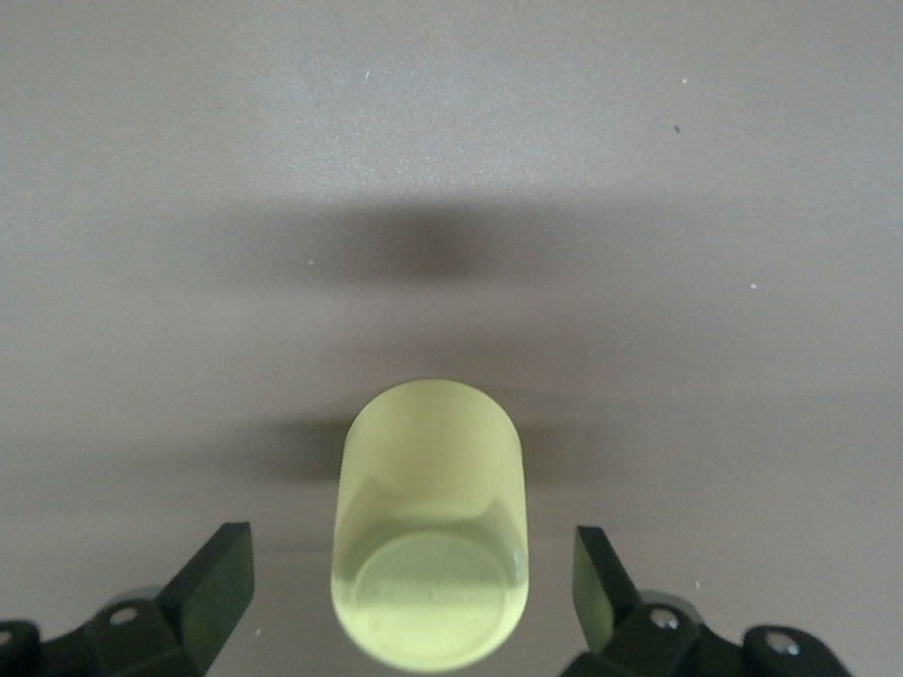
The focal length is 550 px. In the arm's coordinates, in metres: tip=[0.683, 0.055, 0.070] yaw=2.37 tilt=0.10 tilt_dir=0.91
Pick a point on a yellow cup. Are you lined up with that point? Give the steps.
Yellow cup: at (431, 523)
Where the gripper would land: (419, 539)
Gap right in the image ~ 0.004 m
Gap up in the image ~ 0.013 m
Image right, in the arm's axes = (cos(yaw), sin(yaw)) = (cos(2.37), sin(2.37)) = (-0.717, 0.697)
Image up, in the arm's axes = (-sin(yaw), cos(yaw)) = (-0.697, -0.717)
Move = gap right * image right + gap up * image up = 0.004 * (-0.717, 0.697) + 0.013 * (-0.697, -0.717) = (-0.012, -0.007) m
Goal = tip + move = (0.683, 0.055) + (-0.012, -0.007) = (0.671, 0.048) m
Length of the move = sqrt((-0.012)**2 + (-0.007)**2) = 0.014 m
Lined up (within 0.02 m)? 0.014 < 0.02, so yes
